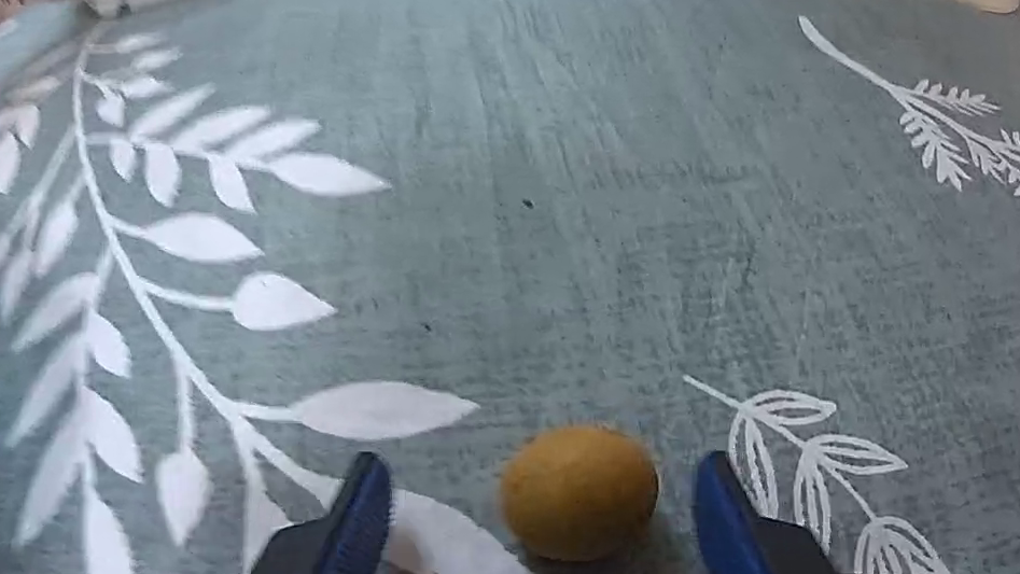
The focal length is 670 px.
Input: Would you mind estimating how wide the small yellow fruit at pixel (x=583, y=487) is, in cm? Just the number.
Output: 2.8
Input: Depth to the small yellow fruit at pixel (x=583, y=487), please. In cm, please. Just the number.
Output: 11.2
